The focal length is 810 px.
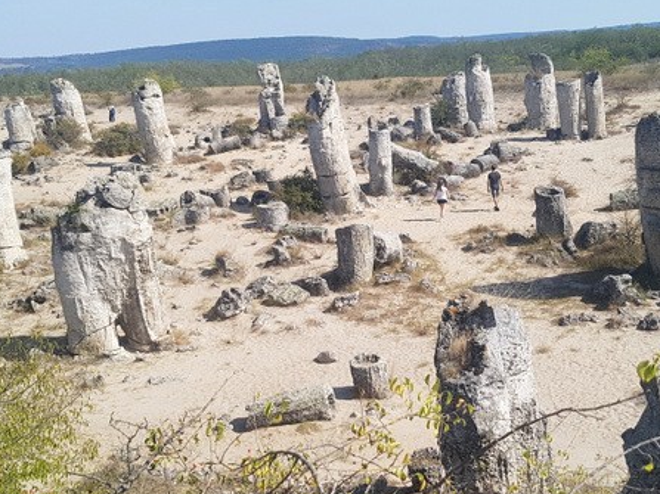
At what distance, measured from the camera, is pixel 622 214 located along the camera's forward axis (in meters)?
18.5

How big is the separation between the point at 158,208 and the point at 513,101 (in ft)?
75.3

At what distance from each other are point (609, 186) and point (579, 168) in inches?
95.2

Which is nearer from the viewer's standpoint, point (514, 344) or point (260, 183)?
point (514, 344)

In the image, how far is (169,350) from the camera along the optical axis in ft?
43.4

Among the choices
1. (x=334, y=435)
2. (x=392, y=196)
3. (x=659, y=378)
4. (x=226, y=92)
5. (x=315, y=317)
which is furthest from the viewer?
(x=226, y=92)

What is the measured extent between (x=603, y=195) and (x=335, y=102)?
7.34m

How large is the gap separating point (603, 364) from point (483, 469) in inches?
195

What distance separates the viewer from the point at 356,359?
11.3 meters

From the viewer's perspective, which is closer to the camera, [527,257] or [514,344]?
[514,344]

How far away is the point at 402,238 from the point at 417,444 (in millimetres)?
8706

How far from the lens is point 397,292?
1507cm

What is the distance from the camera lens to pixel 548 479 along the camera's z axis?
6205mm

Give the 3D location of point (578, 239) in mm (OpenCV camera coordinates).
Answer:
(5109, -151, 16317)

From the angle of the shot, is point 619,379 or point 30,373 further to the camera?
point 619,379

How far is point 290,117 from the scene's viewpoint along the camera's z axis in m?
33.2

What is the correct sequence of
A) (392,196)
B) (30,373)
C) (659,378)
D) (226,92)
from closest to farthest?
(659,378), (30,373), (392,196), (226,92)

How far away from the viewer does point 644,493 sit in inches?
252

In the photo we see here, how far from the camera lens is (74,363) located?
12.6 metres

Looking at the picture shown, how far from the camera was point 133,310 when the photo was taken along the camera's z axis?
13.0 metres

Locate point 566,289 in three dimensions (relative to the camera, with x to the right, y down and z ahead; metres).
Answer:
(4.25, 0.77, 14.30)

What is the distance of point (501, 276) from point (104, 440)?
810 cm

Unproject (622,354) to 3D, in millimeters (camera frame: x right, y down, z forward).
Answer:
(4221, 1558, 11426)
